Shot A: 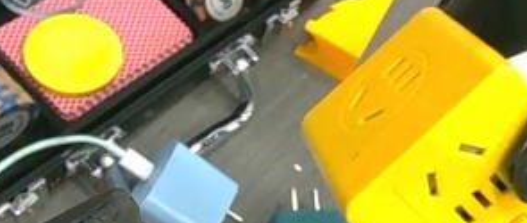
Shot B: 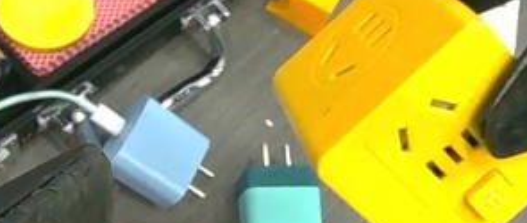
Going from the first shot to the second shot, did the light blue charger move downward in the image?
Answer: No
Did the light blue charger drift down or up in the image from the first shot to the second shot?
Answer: Up
